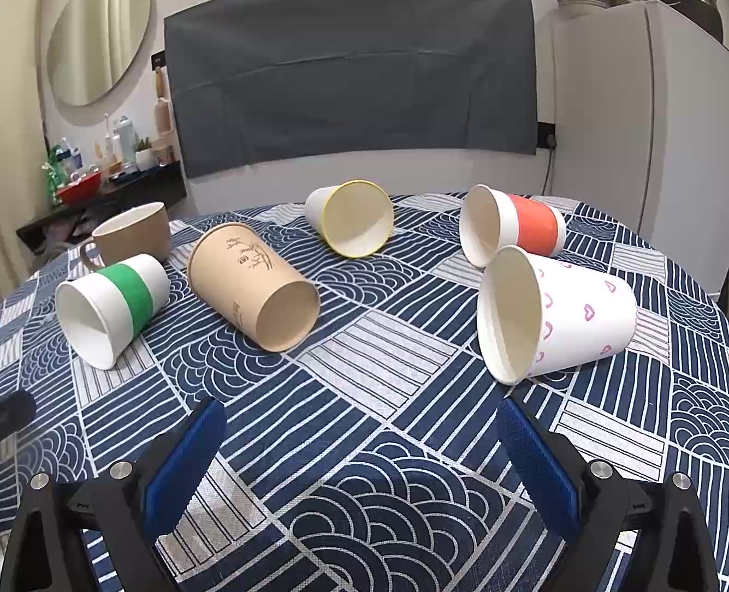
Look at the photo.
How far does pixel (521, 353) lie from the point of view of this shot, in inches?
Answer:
Maybe 6.8 inches.
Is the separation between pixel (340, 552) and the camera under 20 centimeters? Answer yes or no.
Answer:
yes
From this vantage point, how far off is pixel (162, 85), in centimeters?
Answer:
Its depth is about 80.3 centimeters.
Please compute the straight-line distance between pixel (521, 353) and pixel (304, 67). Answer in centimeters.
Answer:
The distance is about 97.2 centimeters.
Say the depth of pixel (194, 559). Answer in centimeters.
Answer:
9.5 centimeters, roughly.
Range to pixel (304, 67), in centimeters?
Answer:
It's 80.1 centimeters away.
